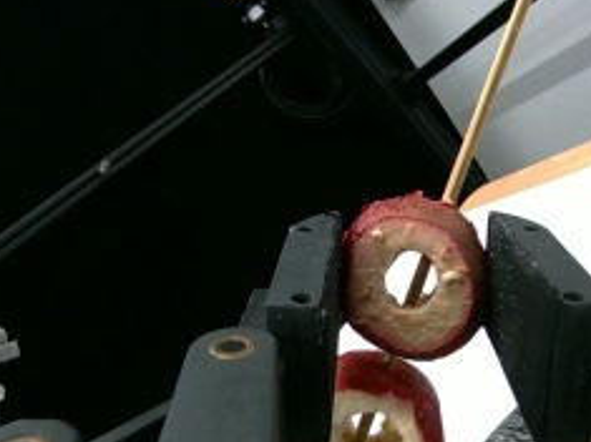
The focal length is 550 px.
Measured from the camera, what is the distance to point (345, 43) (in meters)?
1.451

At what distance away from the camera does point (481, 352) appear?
0.322 meters

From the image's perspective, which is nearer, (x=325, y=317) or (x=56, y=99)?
(x=325, y=317)

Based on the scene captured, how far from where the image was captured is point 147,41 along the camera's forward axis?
1.377 m

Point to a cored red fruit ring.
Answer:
[443, 310]

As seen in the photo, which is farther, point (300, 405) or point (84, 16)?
point (84, 16)

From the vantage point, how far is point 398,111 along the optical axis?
1484 millimetres

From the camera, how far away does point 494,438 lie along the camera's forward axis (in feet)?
0.712

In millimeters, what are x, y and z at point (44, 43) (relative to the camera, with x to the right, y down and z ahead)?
(-539, -386, 1277)

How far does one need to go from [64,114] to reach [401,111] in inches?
32.26

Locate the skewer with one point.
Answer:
(499,56)

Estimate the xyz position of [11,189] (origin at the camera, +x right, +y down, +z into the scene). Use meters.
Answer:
(-0.564, -0.062, 1.186)

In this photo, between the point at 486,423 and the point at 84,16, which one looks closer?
the point at 486,423

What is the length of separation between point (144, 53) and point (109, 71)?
9.8 centimetres

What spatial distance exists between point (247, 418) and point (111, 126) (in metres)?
1.321

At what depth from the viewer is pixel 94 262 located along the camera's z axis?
1.229m

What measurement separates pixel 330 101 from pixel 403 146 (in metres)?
0.251

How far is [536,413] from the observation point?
0.240ft

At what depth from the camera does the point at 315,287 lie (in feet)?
0.258
